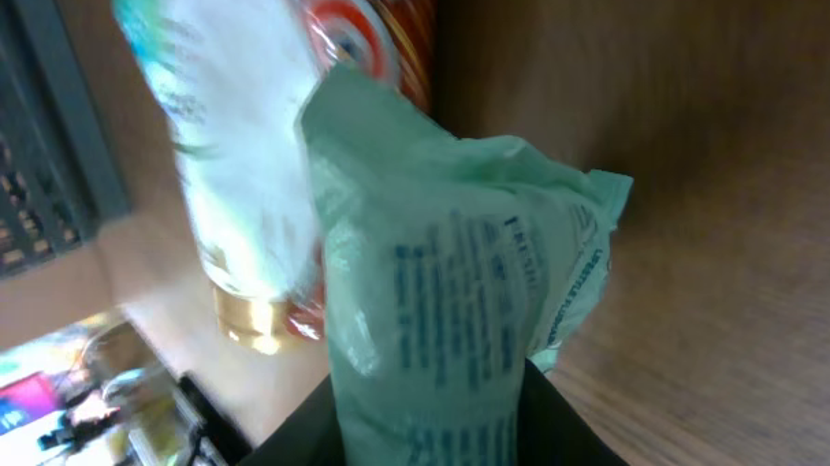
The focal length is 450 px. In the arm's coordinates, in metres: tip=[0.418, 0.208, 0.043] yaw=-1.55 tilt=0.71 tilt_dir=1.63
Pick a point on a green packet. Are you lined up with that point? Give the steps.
Green packet: pixel (469, 226)
Spot straight below the gripper: (545, 284)
Error right in the picture ≈ 0.014 m (as if seen from straight overhead; perspective puts the point's pixel left of the landing spot)
Error up in the picture ≈ 0.046 m
Picture right, in the arm's axes = (cos(yaw), sin(yaw)) = (cos(-1.55), sin(-1.55)) = (0.021, -1.000)
Picture up, in the arm's axes = (-sin(yaw), cos(yaw)) = (1.000, 0.021)
Move = error right × picture right + error up × picture up = 0.014 × (0.021, -1.000) + 0.046 × (1.000, 0.021) = (0.046, -0.013) m
Target = tip + move = (0.418, 0.208) + (0.046, -0.013) = (0.464, 0.195) m
Length of the move = √(0.046² + (-0.013)²) = 0.048 m
Lined up (within 0.02 m)? 0.048 ≥ 0.02, so no
